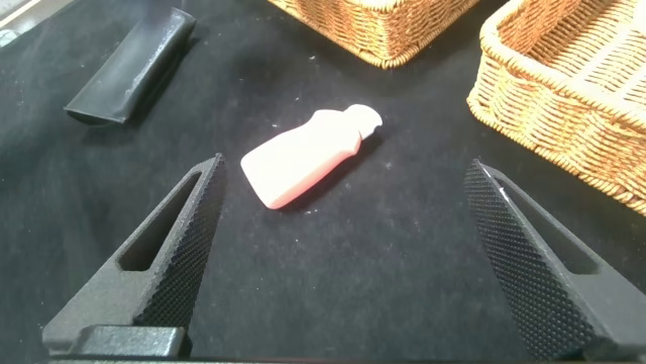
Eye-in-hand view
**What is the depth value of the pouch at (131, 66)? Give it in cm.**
~36.4 cm.

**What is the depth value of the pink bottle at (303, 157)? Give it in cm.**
~25.6 cm.

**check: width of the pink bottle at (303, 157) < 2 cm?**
Nope.

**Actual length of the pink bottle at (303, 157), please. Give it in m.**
~0.117 m.

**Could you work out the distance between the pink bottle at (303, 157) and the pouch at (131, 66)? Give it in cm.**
~25.2 cm.

